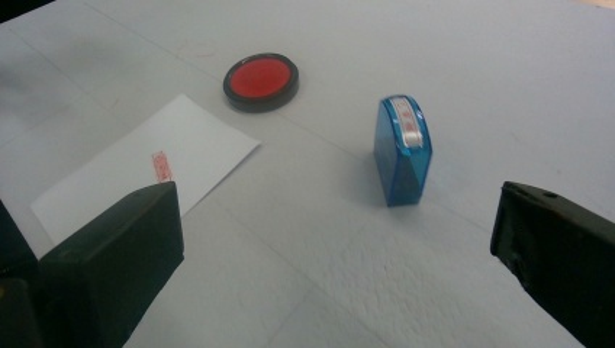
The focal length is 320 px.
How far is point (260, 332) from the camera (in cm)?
17.4
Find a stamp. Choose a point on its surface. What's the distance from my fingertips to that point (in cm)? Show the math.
Where the fingertips would meet: pixel (331, 197), depth ≈ 11.2 cm
Stamp: pixel (402, 151), depth ≈ 16.9 cm
Ahead = object depth - fingertip depth = 16.9 - 11.2 = 5.7 cm
Right of the fingertips ≈ 4.3 cm
Down from the fingertips ≈ -2.1 cm
Straight-line distance = sqrt(ahead^2 + right^2 + down^2) = sqrt(5.7^2 + 4.3^2 + (-2.1)^2) = 7.4 cm
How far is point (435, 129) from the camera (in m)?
0.24
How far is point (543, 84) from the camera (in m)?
0.26
